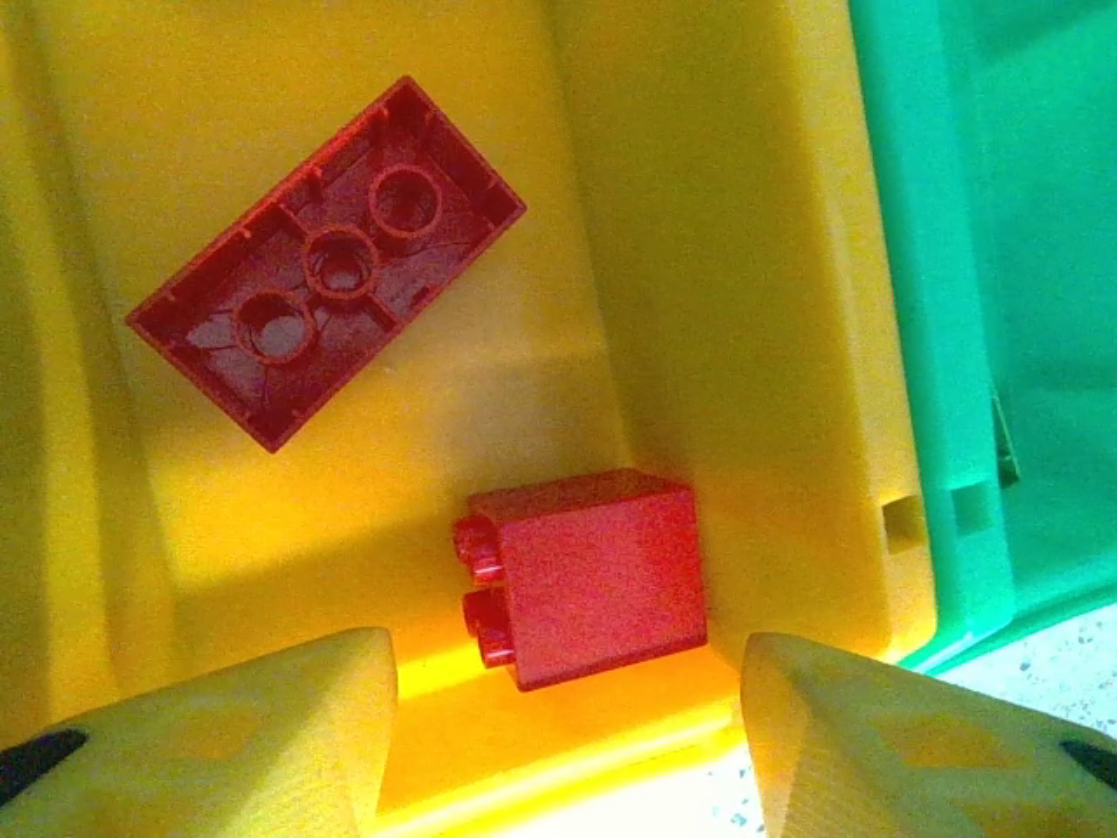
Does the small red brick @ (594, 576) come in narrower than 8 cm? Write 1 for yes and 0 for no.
1

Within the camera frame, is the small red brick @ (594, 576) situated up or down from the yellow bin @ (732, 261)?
down

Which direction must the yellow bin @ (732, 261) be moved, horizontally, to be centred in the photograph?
left

